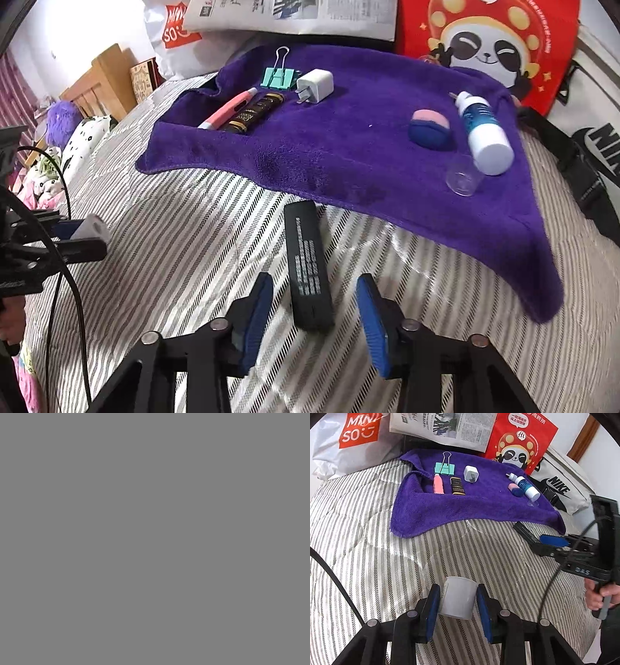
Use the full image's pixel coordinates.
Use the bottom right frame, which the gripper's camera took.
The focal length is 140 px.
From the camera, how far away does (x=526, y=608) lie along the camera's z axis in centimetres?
14.8

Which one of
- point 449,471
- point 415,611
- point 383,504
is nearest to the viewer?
point 415,611

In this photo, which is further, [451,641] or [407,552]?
[407,552]

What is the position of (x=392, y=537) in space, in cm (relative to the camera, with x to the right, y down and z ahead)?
(-9.1, -0.4, 15.1)

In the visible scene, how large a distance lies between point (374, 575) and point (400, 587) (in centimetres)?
3.3

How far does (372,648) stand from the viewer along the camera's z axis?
36mm

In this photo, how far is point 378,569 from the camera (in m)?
0.122

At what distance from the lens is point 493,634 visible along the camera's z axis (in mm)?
59

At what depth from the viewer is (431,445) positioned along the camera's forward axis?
0.275m

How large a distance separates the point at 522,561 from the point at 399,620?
18.5 cm

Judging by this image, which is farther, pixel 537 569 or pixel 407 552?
pixel 537 569

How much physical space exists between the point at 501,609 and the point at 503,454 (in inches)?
16.41

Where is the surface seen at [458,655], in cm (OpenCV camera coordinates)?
(-0.4, 11.2, 9.4)

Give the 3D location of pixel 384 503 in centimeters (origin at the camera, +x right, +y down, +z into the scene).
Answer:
(-12.3, -5.8, 18.0)

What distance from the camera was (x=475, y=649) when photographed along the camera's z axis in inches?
4.02

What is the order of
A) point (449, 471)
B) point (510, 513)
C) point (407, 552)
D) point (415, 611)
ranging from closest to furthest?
point (415, 611) < point (407, 552) < point (510, 513) < point (449, 471)

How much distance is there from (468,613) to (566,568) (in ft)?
0.470

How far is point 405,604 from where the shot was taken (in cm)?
11.2

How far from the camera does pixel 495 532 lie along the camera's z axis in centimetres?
21.1

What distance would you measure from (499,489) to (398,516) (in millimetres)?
237

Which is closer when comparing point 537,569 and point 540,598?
point 540,598

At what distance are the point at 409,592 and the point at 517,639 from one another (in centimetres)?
11.0

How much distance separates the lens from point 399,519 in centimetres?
15.4
